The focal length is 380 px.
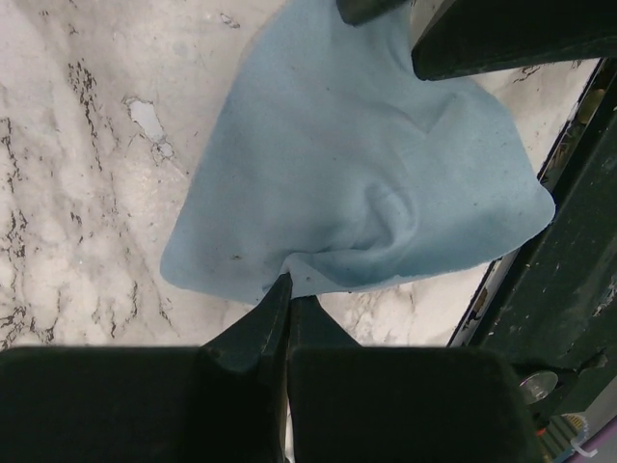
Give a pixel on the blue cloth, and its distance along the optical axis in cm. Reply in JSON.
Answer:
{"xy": [357, 164], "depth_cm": 13.5}

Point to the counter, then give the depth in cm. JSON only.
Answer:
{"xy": [77, 193], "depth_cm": 12.1}

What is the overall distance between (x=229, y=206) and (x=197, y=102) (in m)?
0.037

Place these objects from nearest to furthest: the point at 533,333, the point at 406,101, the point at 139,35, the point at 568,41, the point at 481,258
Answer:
the point at 568,41 → the point at 139,35 → the point at 406,101 → the point at 481,258 → the point at 533,333

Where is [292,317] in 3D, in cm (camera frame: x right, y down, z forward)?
(-0.5, 2.2, 10.0)

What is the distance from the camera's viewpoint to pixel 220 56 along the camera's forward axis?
11.1cm

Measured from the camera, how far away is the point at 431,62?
0.114 metres

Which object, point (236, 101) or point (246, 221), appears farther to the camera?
point (246, 221)

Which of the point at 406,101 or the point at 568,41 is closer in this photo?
the point at 568,41

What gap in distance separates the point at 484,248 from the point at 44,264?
168mm

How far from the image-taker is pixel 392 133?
5.20 inches

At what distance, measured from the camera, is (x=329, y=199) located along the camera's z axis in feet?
0.461

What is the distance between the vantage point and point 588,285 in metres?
0.204

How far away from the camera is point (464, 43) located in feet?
0.343

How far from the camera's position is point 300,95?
0.120 meters

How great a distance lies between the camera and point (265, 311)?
10.3cm

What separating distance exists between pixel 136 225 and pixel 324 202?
67mm

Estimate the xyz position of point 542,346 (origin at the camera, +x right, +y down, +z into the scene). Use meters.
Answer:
(0.138, 0.066, 0.225)

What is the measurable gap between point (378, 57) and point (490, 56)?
34 mm
